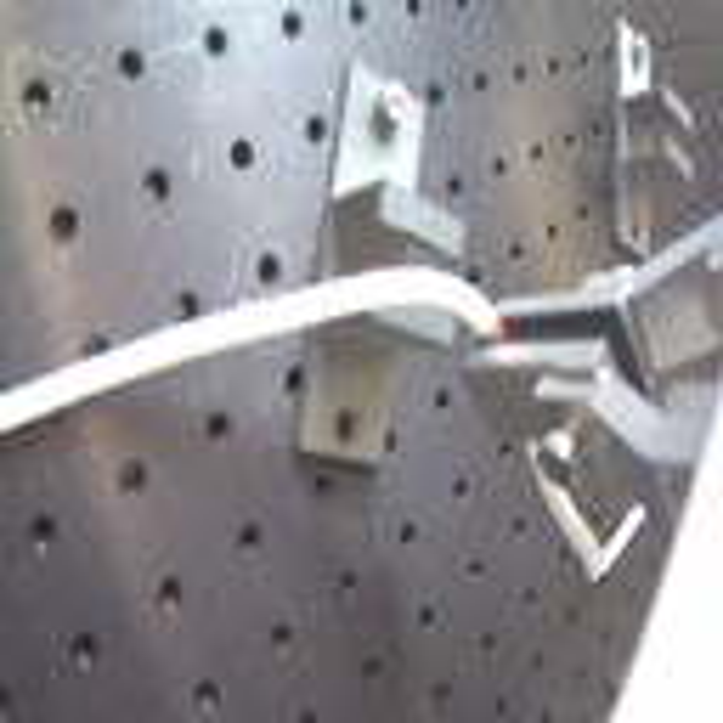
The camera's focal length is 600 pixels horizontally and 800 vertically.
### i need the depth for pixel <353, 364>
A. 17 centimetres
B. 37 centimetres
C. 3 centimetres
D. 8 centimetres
A

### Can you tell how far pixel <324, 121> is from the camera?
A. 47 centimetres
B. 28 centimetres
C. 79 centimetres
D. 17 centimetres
D

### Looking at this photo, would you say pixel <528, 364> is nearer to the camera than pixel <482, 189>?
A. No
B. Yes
B

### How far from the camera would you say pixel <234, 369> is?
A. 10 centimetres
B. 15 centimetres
B

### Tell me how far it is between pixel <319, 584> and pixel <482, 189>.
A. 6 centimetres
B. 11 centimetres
B

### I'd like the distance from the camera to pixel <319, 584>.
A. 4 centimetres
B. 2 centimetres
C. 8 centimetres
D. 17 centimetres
D

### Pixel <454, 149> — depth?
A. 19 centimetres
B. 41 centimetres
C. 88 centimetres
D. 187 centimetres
A

